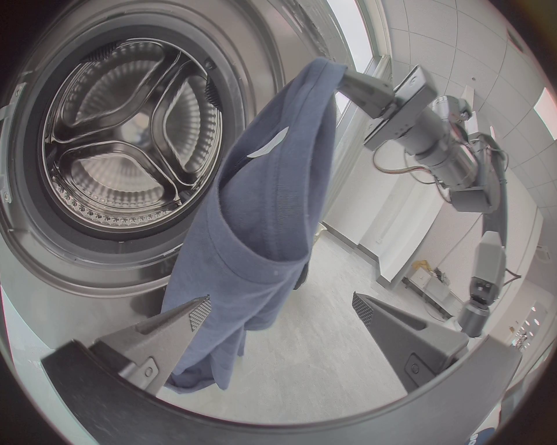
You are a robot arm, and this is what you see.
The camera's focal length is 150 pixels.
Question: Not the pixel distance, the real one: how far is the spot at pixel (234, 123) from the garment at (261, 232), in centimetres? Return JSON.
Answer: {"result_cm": 17.1}

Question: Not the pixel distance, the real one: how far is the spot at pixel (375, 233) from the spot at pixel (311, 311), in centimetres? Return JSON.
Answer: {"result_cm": 204.5}

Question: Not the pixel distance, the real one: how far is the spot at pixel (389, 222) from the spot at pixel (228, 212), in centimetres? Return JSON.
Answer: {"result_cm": 260.6}

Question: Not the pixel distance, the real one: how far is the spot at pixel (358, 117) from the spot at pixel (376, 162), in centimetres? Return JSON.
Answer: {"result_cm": 77.4}

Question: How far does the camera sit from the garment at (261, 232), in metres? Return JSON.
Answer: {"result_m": 0.102}

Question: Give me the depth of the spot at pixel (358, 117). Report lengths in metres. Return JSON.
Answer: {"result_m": 1.462}

